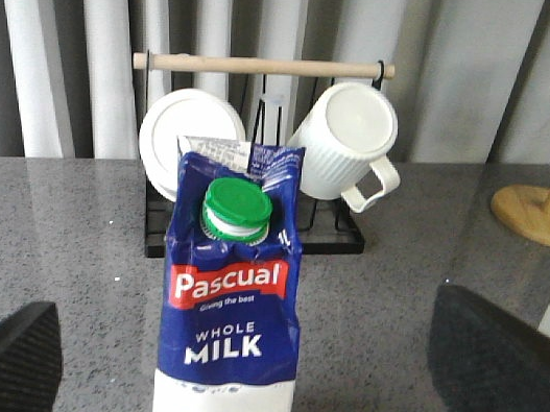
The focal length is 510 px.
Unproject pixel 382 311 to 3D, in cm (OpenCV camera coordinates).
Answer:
(9.5, 9.3, 45.8)

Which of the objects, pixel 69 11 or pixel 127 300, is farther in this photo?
pixel 69 11

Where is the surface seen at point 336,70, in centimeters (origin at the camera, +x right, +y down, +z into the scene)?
(5.7, -12.6, 47.7)

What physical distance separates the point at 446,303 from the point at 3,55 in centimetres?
63.4

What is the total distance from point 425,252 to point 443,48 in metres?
0.281

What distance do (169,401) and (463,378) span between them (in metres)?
0.193

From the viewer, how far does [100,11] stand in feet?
1.771

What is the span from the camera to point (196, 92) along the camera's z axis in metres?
0.407

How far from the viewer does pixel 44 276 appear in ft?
1.471

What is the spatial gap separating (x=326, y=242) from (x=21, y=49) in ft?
1.278

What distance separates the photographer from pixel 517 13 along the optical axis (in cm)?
62.6

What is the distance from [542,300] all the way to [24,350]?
523 millimetres

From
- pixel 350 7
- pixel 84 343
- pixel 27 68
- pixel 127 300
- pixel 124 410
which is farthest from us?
pixel 350 7

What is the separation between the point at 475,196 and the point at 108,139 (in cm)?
46.9

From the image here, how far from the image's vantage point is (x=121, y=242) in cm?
50.1

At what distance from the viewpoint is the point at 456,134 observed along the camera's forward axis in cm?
72.2

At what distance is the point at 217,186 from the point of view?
22.6 cm

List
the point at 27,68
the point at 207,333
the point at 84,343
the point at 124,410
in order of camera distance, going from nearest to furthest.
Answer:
the point at 207,333 → the point at 124,410 → the point at 84,343 → the point at 27,68

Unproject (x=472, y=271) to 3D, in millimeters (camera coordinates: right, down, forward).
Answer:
(199, 66, 529)

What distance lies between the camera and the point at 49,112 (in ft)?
1.949

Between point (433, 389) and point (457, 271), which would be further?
point (457, 271)

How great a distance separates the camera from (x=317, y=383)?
383 mm
